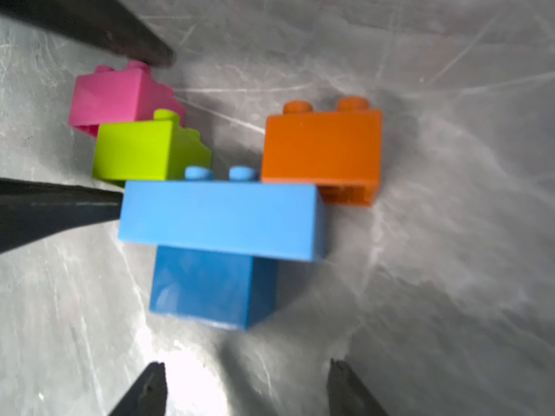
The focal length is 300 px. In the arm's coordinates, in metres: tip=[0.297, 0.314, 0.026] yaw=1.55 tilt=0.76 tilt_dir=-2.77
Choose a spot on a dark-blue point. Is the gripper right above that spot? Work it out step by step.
Dark-blue point: at (208, 285)
Where the gripper would land: (252, 367)
Offset right in the image ~ -0.003 m
Offset up in the image ~ 0.027 m
Image right, in the arm's axes = (cos(yaw), sin(yaw)) = (cos(1.55), sin(1.55)) = (0.021, 1.000)
Image up, in the arm's axes = (-sin(yaw), cos(yaw)) = (-1.000, 0.021)
Move = offset right * image right + offset up * image up = -0.003 * (0.021, 1.000) + 0.027 * (-1.000, 0.021) = (-0.027, -0.002) m
Goal = tip + move = (0.297, 0.314) + (-0.027, -0.002) = (0.270, 0.312) m
Distance to move = sqrt((-0.027)**2 + (-0.002)**2) = 0.027 m
Lined up (within 0.02 m)? 0.027 >= 0.02, so no
